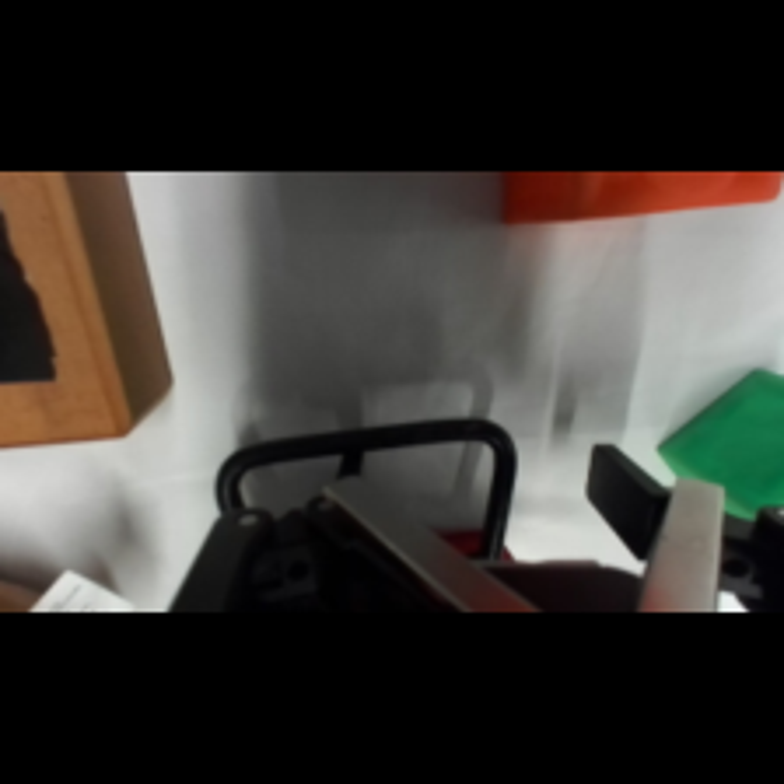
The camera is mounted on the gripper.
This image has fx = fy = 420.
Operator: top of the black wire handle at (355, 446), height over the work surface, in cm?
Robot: Its top is 3.1 centimeters up.
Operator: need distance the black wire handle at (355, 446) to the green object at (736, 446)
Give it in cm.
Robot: Around 15.3 centimeters, point to point.
